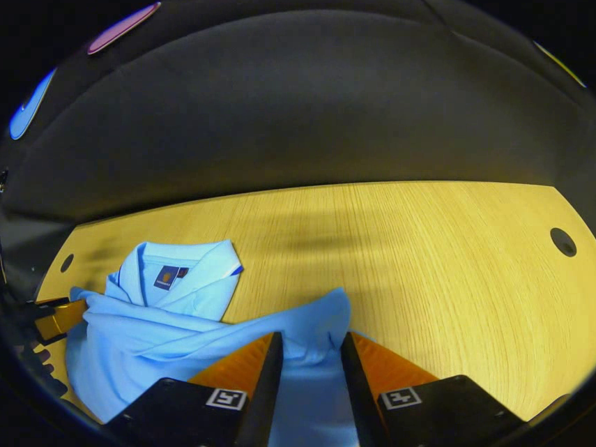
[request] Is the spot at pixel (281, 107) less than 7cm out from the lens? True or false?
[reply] false
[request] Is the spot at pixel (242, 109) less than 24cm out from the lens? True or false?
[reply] true
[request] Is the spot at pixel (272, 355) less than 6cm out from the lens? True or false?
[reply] false
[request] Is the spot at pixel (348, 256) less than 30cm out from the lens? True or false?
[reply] true
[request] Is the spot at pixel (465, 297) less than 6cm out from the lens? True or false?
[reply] false
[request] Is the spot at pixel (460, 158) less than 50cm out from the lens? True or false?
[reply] true
